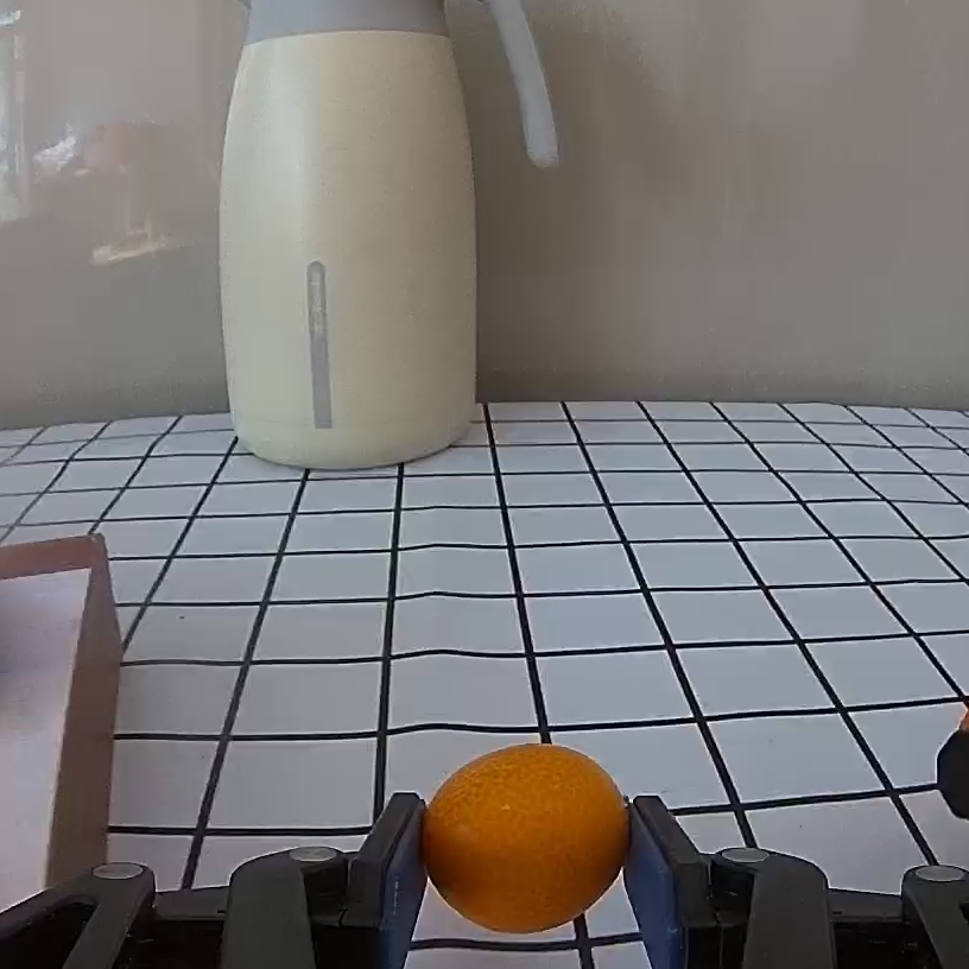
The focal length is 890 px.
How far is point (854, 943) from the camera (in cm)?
8.9
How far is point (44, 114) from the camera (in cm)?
44.0
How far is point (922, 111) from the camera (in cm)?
48.3
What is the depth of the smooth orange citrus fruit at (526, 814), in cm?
14.5
